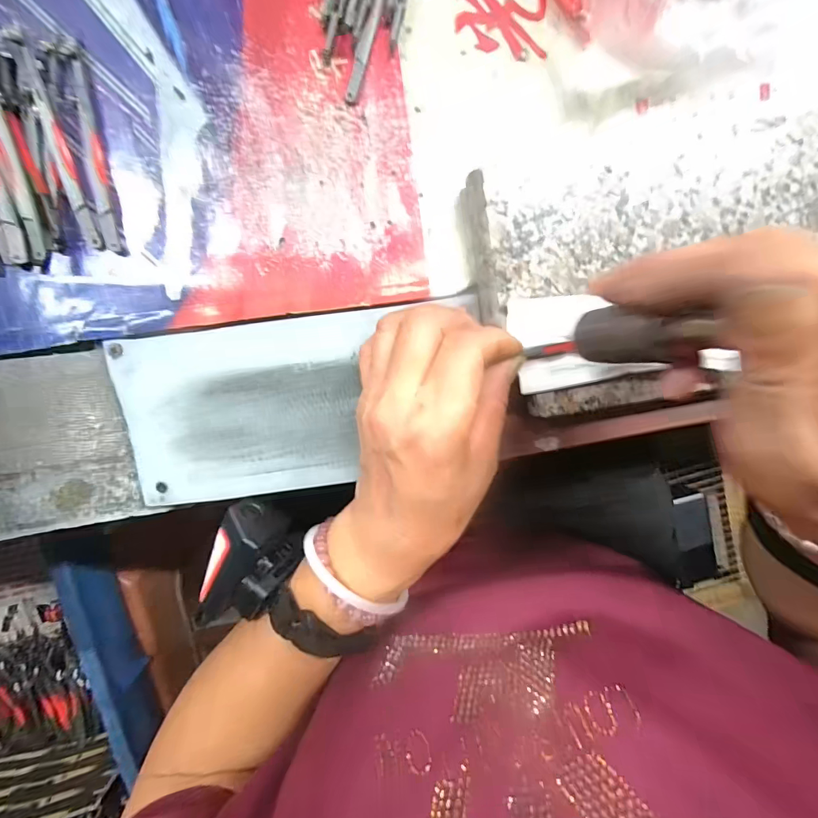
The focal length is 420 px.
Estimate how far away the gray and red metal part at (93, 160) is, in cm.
21.5
